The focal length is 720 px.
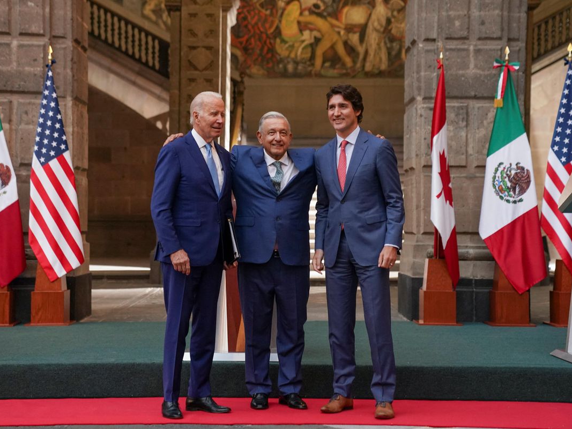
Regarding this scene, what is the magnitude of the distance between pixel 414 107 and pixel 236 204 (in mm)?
3261

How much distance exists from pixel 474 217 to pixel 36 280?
13.4 feet

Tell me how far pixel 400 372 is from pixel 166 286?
1.61 metres

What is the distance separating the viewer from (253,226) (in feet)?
13.6

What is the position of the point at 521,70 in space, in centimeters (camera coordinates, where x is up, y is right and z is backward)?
(135, 220, -674)

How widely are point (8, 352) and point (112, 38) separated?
412 inches

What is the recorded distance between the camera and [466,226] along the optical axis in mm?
6795

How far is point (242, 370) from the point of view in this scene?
4.58 metres

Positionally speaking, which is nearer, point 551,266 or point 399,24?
point 551,266

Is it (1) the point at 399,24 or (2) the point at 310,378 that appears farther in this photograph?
(1) the point at 399,24

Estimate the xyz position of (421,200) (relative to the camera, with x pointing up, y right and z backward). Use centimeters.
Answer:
(14, 130, -686)

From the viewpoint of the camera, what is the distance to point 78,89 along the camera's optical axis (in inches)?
272

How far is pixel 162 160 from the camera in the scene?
13.1 ft

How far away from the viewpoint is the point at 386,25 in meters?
18.6

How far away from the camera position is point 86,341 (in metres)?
5.45

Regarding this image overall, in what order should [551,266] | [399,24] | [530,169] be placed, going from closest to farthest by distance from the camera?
[530,169] → [551,266] → [399,24]

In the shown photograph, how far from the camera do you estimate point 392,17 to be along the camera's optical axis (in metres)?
18.6

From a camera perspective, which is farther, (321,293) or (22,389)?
(321,293)

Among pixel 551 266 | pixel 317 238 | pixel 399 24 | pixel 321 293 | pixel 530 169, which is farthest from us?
pixel 399 24

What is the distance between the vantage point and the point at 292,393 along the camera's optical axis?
417 cm

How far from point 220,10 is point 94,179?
610cm

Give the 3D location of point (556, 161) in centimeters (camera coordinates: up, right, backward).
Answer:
(49, 248, -660)

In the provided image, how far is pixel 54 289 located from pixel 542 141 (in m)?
10.3
